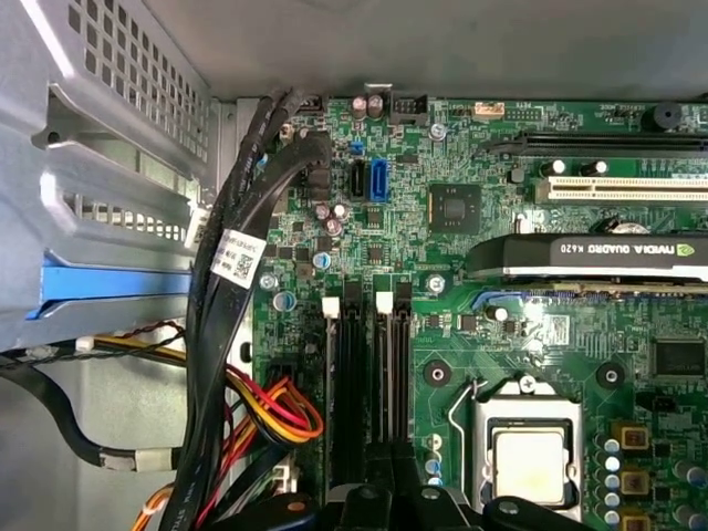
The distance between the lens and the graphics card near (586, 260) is 11.9 cm.
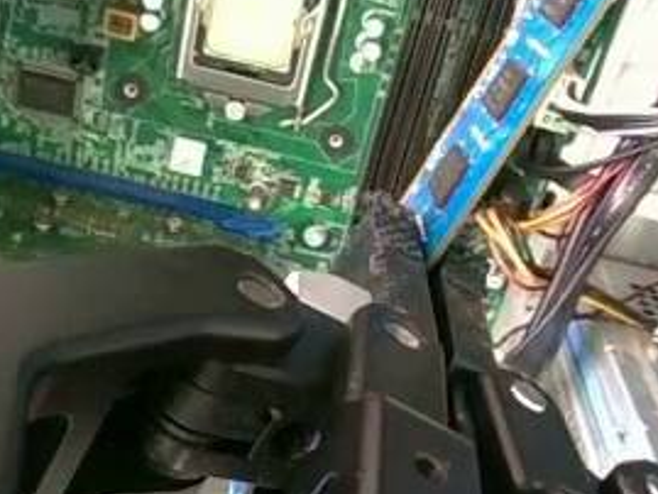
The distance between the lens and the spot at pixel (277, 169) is 36.0 cm.
